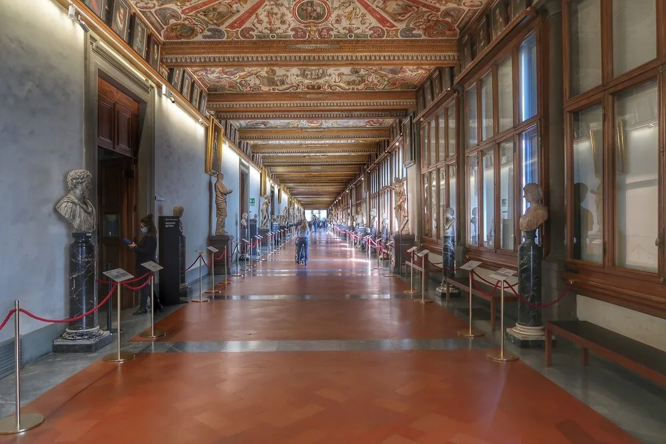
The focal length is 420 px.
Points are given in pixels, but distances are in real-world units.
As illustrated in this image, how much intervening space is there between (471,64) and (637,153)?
4173mm

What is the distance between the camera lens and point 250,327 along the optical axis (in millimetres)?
6102

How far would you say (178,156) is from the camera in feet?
32.3

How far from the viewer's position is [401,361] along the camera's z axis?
15.0 feet

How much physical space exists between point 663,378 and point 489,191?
5272 millimetres

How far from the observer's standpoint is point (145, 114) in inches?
315

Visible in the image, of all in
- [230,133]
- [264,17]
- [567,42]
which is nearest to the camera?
[567,42]

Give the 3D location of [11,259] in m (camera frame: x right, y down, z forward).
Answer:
(-3.34, 0.39, 4.39)

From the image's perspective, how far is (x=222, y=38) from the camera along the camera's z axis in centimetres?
833

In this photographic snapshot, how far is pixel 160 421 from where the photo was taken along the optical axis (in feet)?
10.5

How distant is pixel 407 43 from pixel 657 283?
632 centimetres

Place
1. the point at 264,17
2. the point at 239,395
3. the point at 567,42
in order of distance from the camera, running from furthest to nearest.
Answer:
the point at 264,17 > the point at 567,42 > the point at 239,395

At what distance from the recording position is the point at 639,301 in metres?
4.09

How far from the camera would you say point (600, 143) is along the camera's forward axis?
4.84 m

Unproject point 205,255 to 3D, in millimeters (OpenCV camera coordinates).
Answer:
(-3663, 975, 12141)

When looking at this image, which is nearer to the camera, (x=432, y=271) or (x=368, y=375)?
(x=368, y=375)

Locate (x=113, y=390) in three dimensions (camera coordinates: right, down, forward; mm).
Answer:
(-1983, 1523, 3820)

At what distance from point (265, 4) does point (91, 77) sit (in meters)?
3.10

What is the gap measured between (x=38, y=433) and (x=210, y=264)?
8.83 meters

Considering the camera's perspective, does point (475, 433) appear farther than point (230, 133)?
No

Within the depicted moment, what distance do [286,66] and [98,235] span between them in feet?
16.1

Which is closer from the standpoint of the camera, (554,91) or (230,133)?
(554,91)

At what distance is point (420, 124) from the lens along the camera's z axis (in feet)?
40.3
